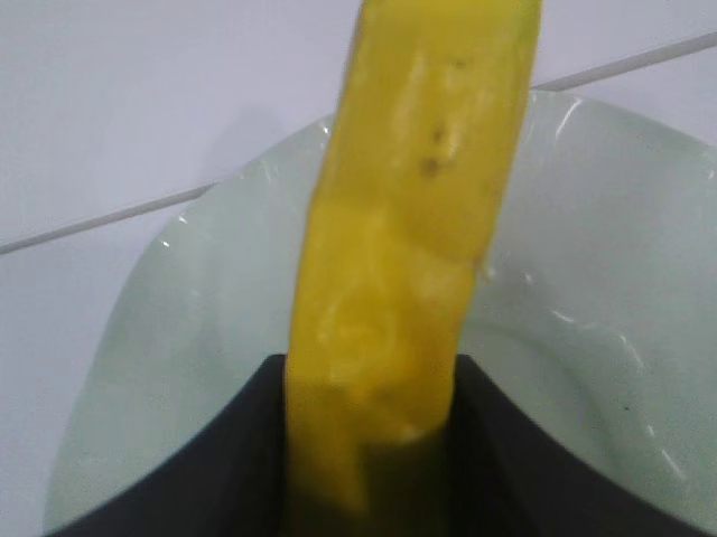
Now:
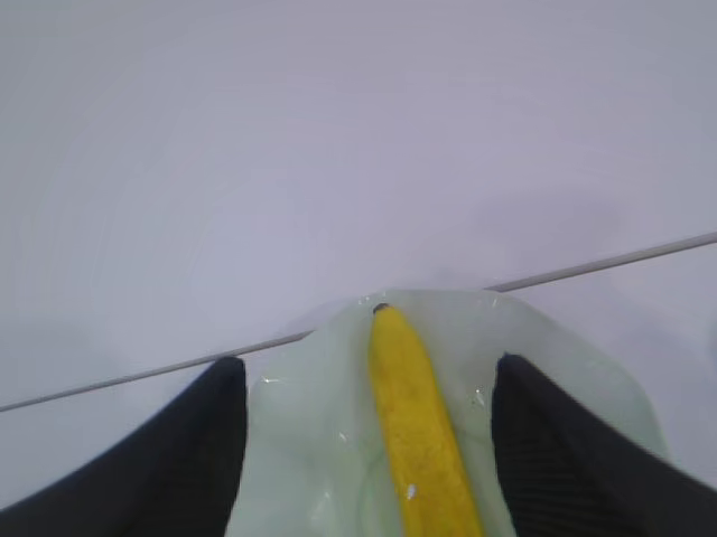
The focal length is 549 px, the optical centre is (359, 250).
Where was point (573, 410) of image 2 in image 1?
on the gripper
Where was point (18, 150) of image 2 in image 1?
out of view
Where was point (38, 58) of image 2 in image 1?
out of view
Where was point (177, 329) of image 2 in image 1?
[41, 191]
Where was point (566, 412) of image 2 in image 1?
on the gripper
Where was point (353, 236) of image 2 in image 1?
[299, 45]
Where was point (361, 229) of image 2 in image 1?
[311, 35]
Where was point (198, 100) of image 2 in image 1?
out of view
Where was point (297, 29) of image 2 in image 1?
out of view
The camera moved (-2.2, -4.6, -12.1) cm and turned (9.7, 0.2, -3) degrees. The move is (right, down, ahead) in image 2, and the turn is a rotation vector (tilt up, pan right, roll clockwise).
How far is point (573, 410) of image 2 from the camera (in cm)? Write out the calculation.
Same point in image 1: it moves with the camera, so can't triangulate
Depth ≈ 9.3 cm
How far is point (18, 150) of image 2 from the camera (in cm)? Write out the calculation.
Same point in image 1: out of view, so can't triangulate
Depth ≈ 49.2 cm
